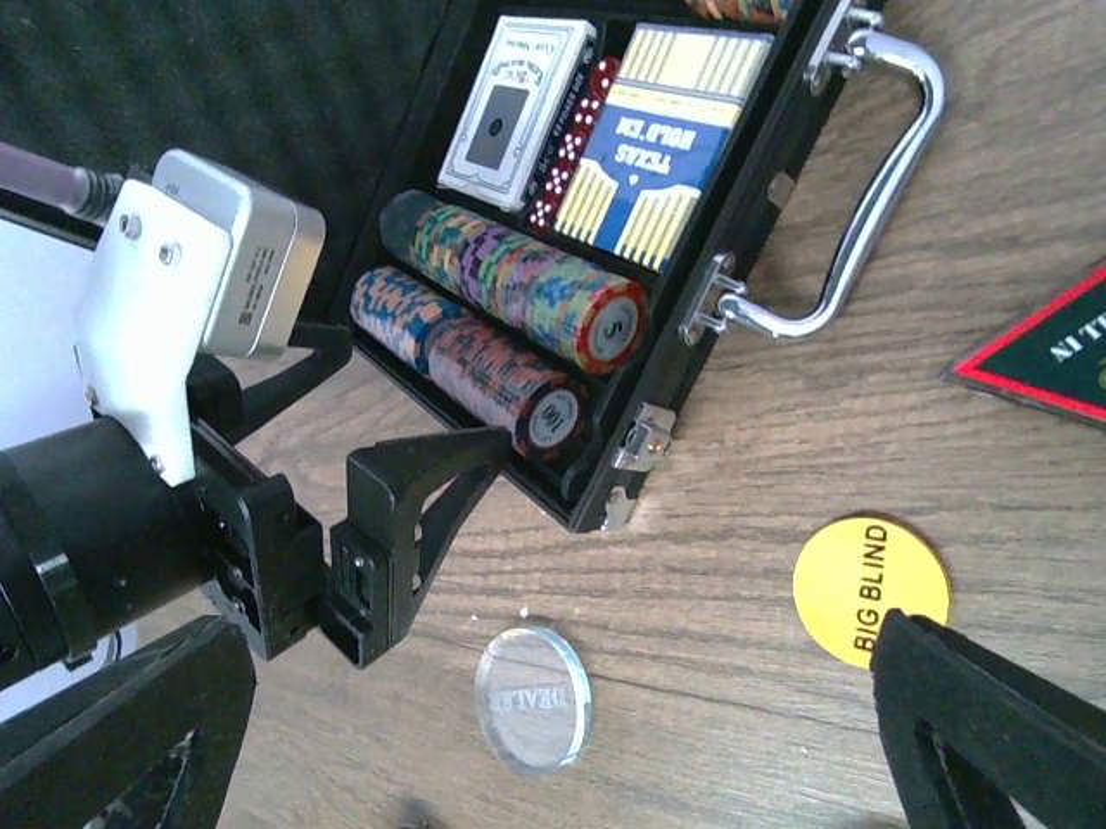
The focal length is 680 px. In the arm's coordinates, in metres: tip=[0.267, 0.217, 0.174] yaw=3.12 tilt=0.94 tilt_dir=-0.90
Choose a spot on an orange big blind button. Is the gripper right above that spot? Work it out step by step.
Orange big blind button: at (870, 588)
Spot straight below the gripper: (895, 613)
Offset right in the image ≈ -0.006 m
Offset up in the image ≈ 0.008 m
Image right, in the arm's axes = (cos(yaw), sin(yaw)) = (cos(3.12), sin(3.12)) = (-1.000, 0.022)
Image up, in the arm's axes = (-sin(yaw), cos(yaw)) = (-0.022, -1.000)
Move = offset right · image right + offset up · image up = -0.006 · (-1.000, 0.022) + 0.008 · (-0.022, -1.000) = (0.006, -0.008) m
New position = tip + move = (0.267, 0.217) + (0.006, -0.008) = (0.273, 0.209) m
Distance to move = √(0.006² + (-0.008)²) = 0.010 m
Lined up (within 0.02 m)? 0.010 < 0.02, so yes
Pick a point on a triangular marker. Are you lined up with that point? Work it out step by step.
Triangular marker: at (1055, 346)
Spot straight below the gripper: (895, 613)
Offset right in the image ≈ 0.052 m
Offset up in the image ≈ 0.073 m
Image right, in the arm's axes = (cos(yaw), sin(yaw)) = (cos(3.12), sin(3.12)) = (-1.000, 0.022)
Image up, in the arm's axes = (-sin(yaw), cos(yaw)) = (-0.022, -1.000)
Move = offset right · image right + offset up · image up = 0.052 · (-1.000, 0.022) + 0.073 · (-0.022, -1.000) = (-0.054, -0.072) m
New position = tip + move = (0.267, 0.217) + (-0.054, -0.072) = (0.213, 0.145) m
Distance to move = √((-0.054)² + (-0.072)²) = 0.090 m
Lined up (within 0.02 m)? 0.090 ≥ 0.02, so no
